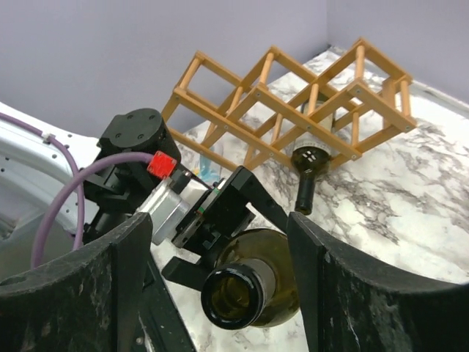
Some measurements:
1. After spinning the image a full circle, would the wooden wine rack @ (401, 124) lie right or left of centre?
right
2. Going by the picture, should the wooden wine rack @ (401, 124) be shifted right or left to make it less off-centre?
left
